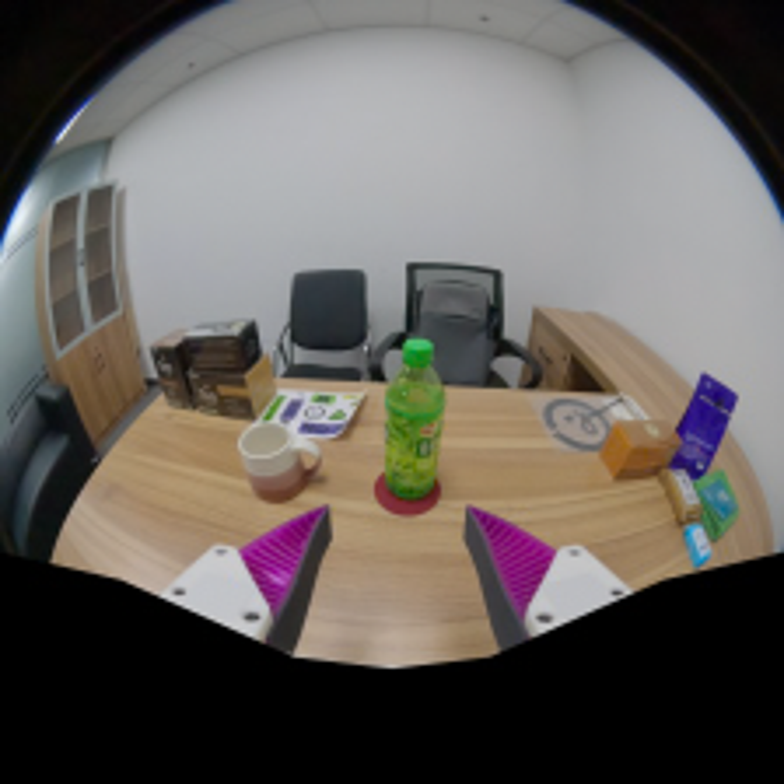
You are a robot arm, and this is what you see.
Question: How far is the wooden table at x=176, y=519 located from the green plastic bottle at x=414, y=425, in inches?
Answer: 14.0 in

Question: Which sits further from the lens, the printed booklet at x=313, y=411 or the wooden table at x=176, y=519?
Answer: The printed booklet

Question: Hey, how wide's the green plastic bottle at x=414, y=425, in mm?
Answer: 60 mm

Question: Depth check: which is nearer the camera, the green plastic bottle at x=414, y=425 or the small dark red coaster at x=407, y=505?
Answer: The green plastic bottle

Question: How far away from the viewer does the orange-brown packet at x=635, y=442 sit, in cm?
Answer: 34.6 cm

